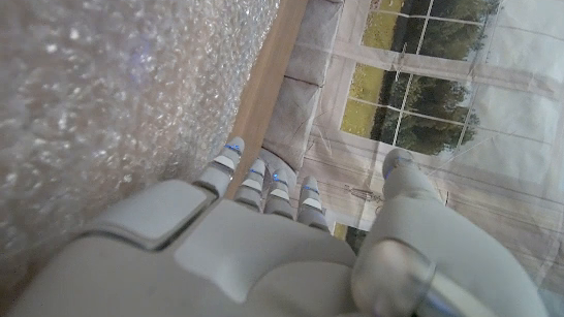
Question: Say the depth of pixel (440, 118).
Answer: 48.0 centimeters.

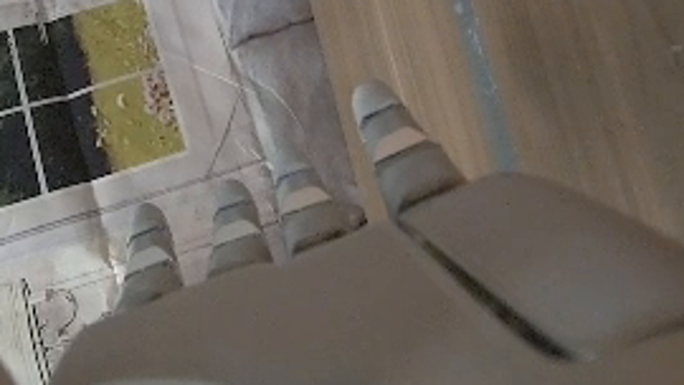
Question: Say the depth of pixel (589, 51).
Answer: 19.8 centimeters.

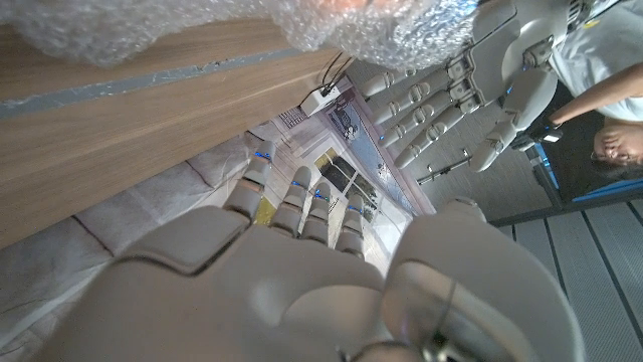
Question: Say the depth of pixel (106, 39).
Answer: 16.0 centimeters.

